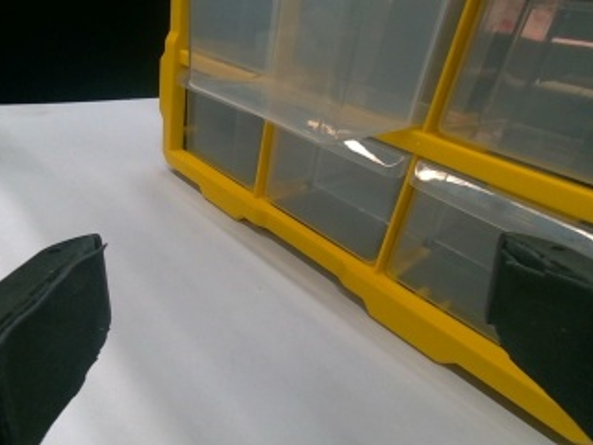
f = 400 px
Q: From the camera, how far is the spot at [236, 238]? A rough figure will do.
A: Approx. 32 cm.
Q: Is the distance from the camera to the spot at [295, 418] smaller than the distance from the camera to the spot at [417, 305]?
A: Yes.
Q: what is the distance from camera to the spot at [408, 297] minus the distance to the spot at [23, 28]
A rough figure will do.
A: Approx. -29 cm.
